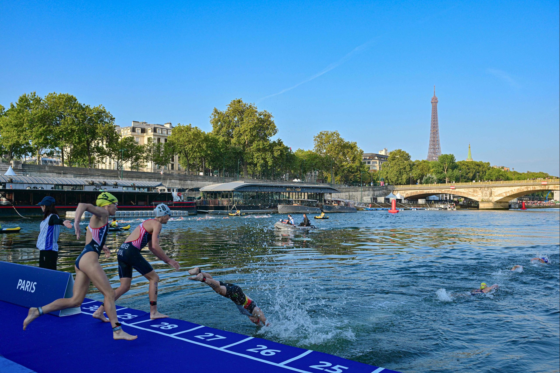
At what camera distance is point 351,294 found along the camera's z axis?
12.0 meters

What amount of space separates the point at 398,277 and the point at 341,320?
6.17 metres

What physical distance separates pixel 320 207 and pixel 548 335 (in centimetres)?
6619

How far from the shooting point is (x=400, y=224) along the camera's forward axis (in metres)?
47.3

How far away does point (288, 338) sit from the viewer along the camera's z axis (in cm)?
815

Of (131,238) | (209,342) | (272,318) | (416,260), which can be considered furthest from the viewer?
(416,260)

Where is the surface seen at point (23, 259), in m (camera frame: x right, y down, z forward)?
(-11.32, 3.20, 17.41)

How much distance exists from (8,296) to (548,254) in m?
24.2

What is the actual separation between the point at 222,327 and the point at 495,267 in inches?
542

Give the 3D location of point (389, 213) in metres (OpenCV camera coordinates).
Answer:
(21.42, 5.31, 77.19)

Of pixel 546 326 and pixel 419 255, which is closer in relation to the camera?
pixel 546 326

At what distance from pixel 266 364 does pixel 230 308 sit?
16.2 feet

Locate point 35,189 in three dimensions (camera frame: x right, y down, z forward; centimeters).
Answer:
(-2877, 41, 4644)

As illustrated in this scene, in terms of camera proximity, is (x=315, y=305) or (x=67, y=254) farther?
(x=67, y=254)

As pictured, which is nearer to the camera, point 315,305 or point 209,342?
point 209,342

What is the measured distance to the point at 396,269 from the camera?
16.7 meters

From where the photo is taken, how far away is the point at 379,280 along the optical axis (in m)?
14.3

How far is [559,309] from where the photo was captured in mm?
11102

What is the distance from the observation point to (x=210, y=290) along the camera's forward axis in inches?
479

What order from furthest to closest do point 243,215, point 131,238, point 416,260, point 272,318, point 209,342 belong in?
point 243,215, point 416,260, point 272,318, point 131,238, point 209,342

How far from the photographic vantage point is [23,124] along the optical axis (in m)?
58.7

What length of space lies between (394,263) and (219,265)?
7.94m

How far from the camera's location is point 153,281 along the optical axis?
25.0ft
